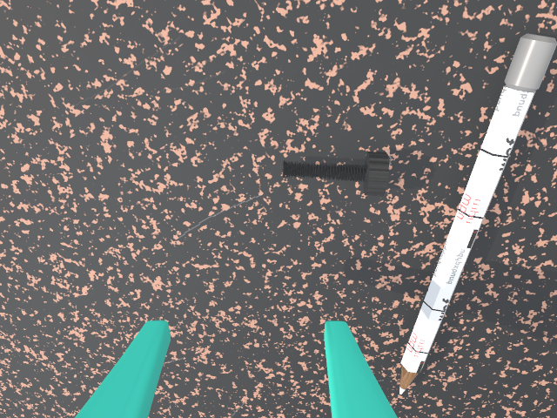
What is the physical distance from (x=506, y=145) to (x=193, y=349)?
4.93 inches

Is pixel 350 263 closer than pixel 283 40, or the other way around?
pixel 283 40

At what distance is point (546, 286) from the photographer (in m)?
0.14

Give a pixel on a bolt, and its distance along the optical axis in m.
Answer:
(366, 172), 0.116 m

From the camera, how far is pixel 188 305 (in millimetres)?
153

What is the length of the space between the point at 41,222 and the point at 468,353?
153 millimetres

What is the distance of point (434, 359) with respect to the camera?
15.5 cm

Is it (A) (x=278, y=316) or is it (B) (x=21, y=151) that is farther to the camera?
(A) (x=278, y=316)

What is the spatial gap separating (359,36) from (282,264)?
0.07m

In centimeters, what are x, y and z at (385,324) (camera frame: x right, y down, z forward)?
(3.7, 4.0, 15.0)

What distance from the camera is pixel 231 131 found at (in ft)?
0.40

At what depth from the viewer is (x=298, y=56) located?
11.2 centimetres

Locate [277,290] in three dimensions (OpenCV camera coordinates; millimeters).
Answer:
(0, 28, 147)

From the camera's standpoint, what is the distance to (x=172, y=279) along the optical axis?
0.488 feet

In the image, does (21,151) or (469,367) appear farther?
(469,367)

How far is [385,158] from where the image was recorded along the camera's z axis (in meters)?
0.11

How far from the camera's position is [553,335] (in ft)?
0.48

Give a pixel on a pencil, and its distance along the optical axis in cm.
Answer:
(478, 194), 11.7 cm

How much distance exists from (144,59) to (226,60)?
0.074ft
